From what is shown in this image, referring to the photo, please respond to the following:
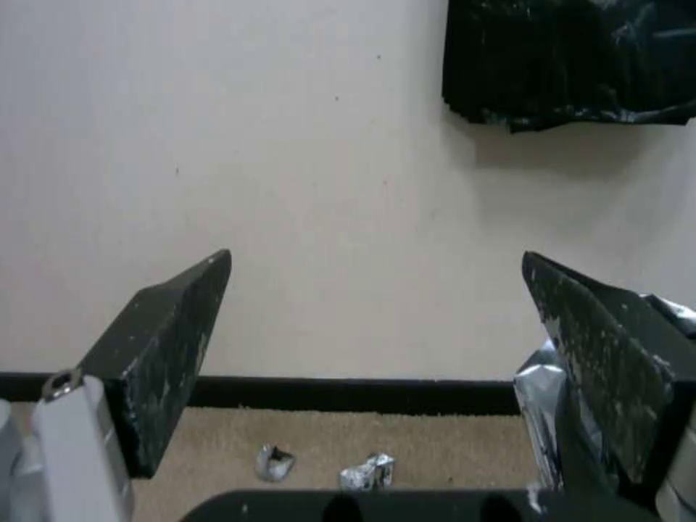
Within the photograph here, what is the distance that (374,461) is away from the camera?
0.58 metres

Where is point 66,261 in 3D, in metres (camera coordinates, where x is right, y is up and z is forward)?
(-0.521, 0.004, 0.652)

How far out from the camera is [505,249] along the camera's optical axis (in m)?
0.57

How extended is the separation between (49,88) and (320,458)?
62.8 cm

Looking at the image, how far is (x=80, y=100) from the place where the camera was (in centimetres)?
55.8

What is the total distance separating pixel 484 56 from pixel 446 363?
0.39 metres

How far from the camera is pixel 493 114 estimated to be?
0.47 metres

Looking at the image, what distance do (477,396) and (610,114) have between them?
15.72 inches

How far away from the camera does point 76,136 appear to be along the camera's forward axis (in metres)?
0.58

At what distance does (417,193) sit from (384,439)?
0.33 meters

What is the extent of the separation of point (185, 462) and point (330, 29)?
1.892 feet

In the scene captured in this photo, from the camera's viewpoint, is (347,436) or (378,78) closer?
(378,78)

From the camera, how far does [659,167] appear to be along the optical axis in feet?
1.68

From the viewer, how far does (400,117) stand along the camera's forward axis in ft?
1.71

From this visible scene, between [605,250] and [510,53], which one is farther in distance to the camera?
[605,250]

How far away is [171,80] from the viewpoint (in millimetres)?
534

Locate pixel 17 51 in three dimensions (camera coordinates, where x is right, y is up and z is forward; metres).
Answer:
(-0.510, 0.248, 0.546)

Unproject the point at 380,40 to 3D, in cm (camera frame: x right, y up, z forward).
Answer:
(4.8, 23.3, 49.1)

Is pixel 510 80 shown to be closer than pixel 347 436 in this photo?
Yes

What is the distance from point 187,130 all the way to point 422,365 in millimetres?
498

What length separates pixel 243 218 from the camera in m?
0.59
